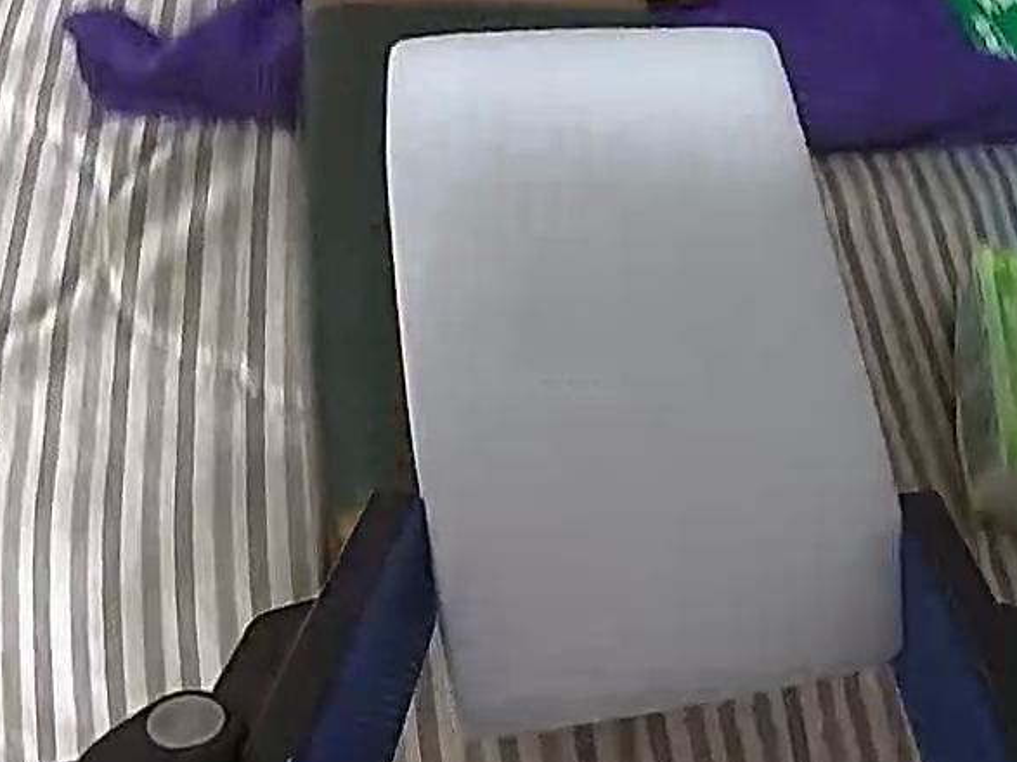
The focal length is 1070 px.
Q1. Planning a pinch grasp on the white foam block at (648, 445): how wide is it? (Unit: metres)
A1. 0.055

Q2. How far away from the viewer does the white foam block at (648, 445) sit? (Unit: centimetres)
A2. 12.4

